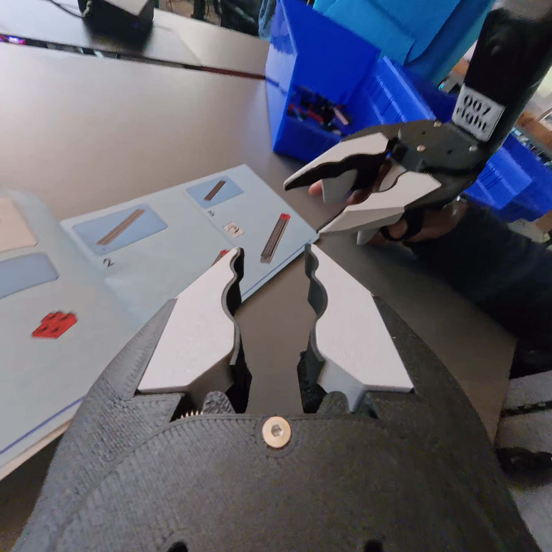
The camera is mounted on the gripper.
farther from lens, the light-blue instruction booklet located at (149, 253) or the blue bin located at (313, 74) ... blue bin
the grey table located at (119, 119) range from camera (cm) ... 23.7
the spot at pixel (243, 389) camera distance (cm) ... 15.7
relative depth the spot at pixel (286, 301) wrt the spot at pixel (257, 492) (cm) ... 16.4
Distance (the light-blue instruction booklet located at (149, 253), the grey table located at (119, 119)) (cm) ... 16.7
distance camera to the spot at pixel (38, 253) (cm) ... 11.8
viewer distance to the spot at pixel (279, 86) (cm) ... 30.2
